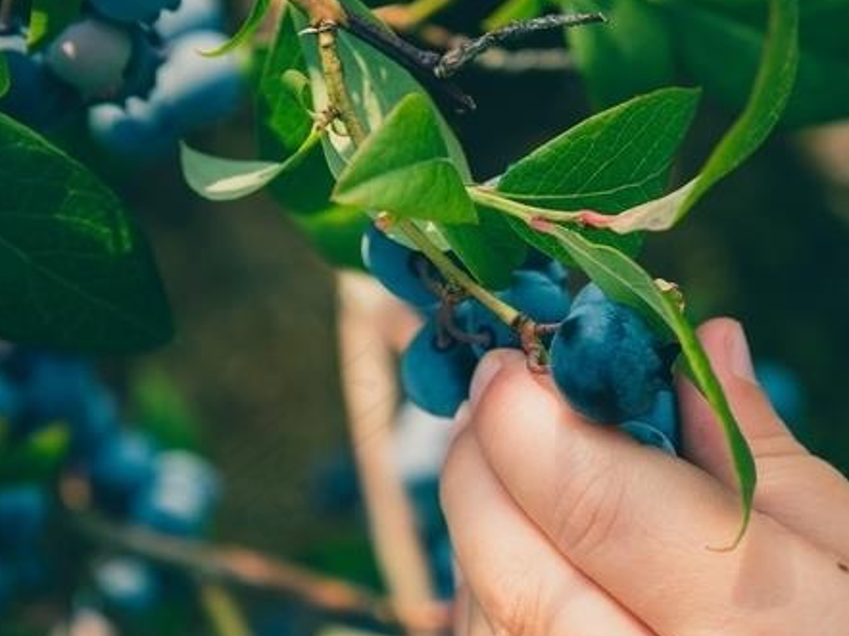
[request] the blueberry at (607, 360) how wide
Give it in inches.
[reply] 0.5
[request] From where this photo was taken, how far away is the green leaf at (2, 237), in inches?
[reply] 10.6
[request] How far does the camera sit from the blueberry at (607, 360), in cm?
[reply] 23.8
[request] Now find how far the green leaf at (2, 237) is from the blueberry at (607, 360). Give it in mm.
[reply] 75
